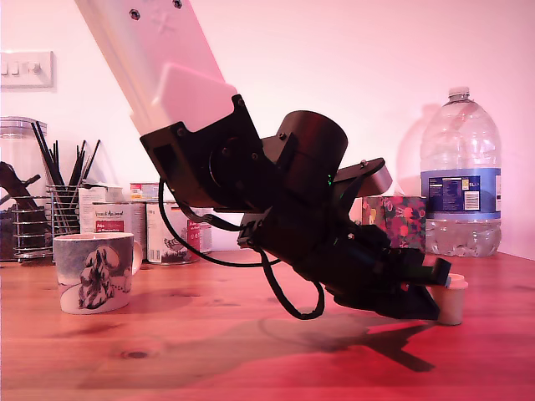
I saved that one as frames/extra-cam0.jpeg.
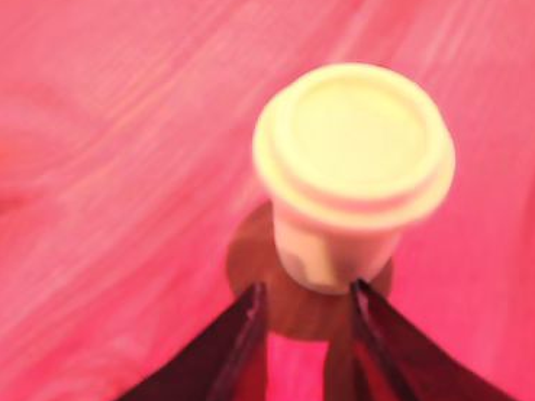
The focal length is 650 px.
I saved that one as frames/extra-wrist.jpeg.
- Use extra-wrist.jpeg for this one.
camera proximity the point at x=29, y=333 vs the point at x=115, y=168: the point at x=29, y=333
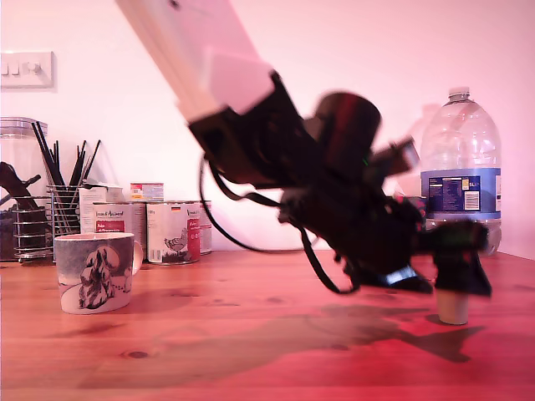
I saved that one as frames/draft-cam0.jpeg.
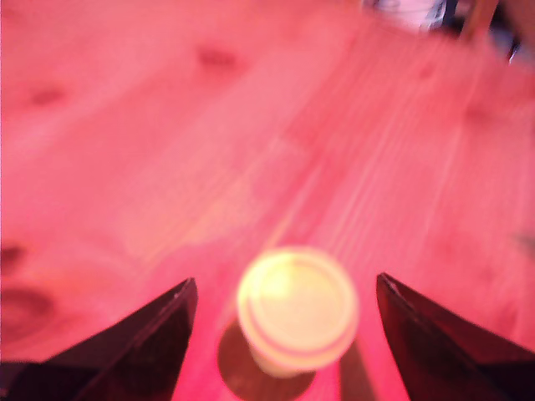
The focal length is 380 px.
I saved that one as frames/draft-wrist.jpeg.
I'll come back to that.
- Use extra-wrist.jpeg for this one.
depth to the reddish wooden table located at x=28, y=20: 18.2 centimetres
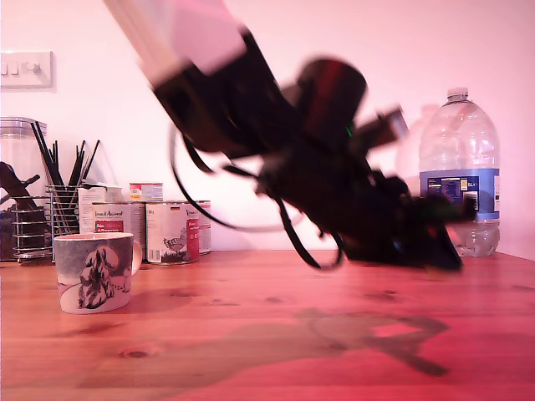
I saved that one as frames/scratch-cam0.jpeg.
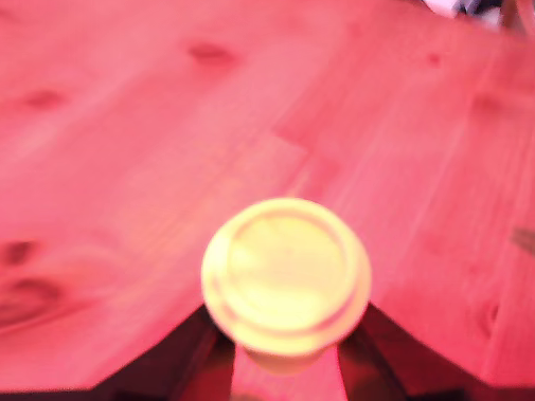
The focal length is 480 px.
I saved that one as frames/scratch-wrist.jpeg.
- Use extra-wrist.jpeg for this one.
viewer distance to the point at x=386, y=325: 10.7 centimetres
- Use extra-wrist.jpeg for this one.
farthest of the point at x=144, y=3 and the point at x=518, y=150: the point at x=144, y=3
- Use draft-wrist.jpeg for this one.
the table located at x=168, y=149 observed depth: 19.5 centimetres
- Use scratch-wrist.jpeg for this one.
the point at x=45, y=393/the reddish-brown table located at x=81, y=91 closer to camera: the point at x=45, y=393
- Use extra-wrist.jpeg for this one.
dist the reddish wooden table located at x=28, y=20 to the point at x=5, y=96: 2.9 centimetres
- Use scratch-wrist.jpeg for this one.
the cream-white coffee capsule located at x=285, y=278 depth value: 9.4 centimetres
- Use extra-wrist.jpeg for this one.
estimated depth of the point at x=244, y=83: 17.2 centimetres
